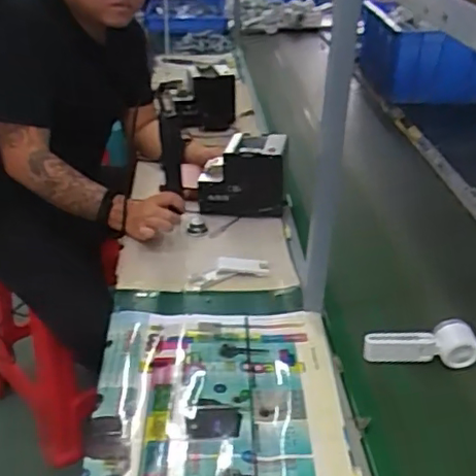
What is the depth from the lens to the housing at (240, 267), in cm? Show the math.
Edges: (216, 264), (269, 269)
True size across the view ≈ 10.0 cm
Size in pixels = sqrt((269 - 216)^2 + (269 - 264)^2) = 53 px
Focal length ≈ 620 px
Distance from the camera = focal length * true size / size in pixels = 620 * 10.0 / 53 = 117.0 cm
